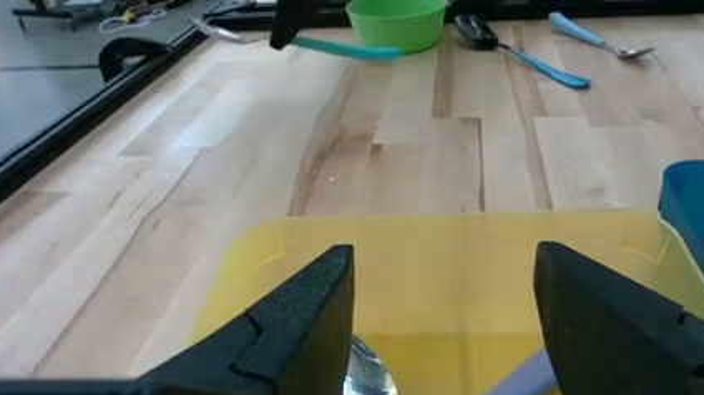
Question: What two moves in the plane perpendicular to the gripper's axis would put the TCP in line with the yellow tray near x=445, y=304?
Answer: Right by 0.6 in and down by 4.0 in.

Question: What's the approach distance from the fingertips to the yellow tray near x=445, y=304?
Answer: Approx. 5.4 in.

